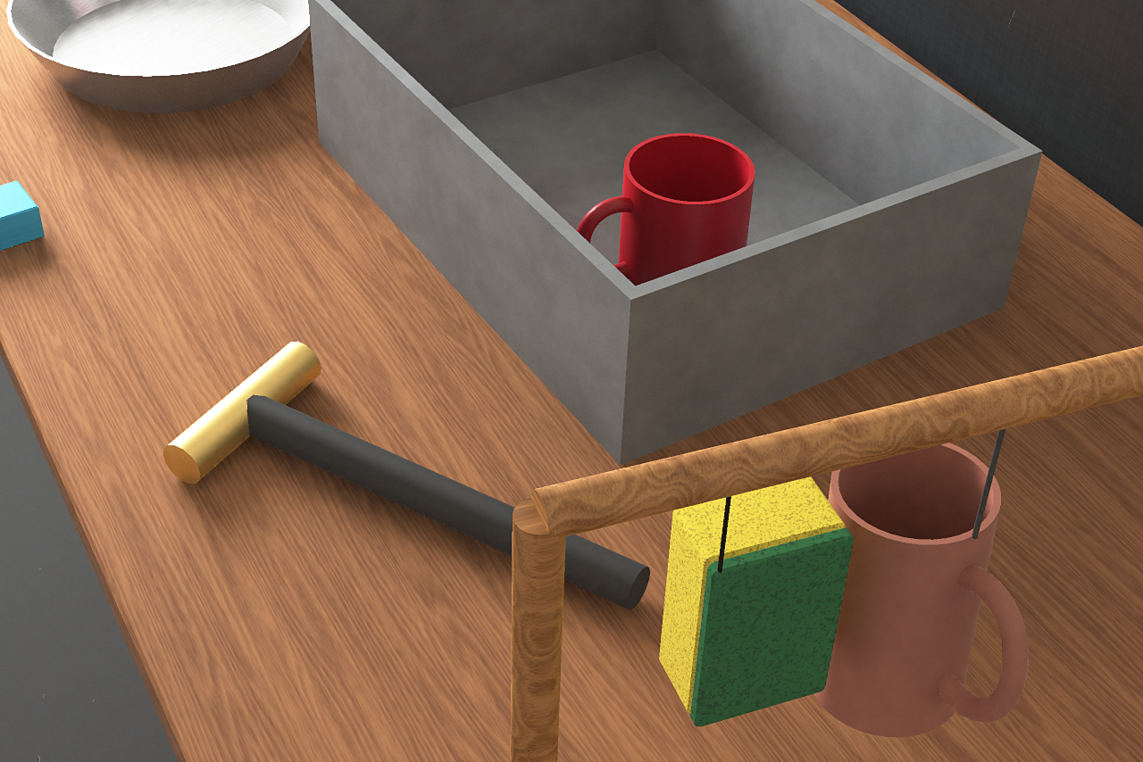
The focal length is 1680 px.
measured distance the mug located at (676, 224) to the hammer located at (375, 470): 24.6 cm.
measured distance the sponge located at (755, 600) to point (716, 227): 44.2 cm.
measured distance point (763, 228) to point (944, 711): 50.3 cm.
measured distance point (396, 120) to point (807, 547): 56.0 cm.
